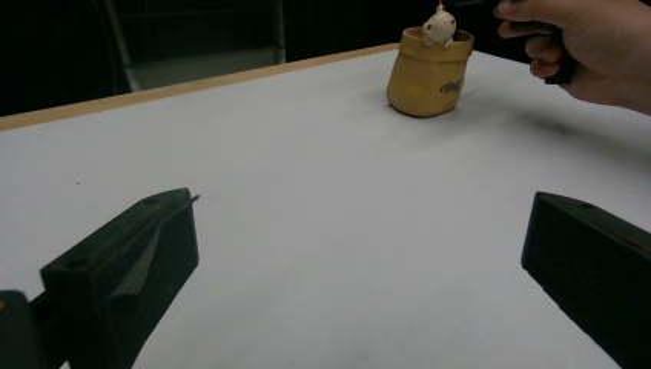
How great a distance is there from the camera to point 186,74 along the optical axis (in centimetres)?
161.9

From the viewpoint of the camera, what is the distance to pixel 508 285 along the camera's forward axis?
18.4 cm

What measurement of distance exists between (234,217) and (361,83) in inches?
11.60

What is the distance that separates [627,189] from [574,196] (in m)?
0.049

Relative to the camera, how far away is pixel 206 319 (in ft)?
0.528

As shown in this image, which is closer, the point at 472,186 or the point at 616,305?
the point at 616,305

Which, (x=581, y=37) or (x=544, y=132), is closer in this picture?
(x=581, y=37)

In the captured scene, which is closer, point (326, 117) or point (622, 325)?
point (622, 325)

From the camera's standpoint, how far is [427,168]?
279 millimetres

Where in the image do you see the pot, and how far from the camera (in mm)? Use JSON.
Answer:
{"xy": [429, 73], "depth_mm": 330}

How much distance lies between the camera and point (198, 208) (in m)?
0.228

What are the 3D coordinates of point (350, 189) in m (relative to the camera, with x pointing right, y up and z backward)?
(0.020, -0.004, -0.251)

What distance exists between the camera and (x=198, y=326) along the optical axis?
157 mm

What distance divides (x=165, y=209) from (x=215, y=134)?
0.833 feet

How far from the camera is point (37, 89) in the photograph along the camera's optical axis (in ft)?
4.146

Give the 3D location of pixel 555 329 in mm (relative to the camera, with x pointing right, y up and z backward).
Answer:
(114, -72, -162)

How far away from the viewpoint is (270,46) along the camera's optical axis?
1.803m

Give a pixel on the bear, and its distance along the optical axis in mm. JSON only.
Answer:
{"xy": [441, 28], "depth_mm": 301}

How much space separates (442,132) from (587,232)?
27.6cm
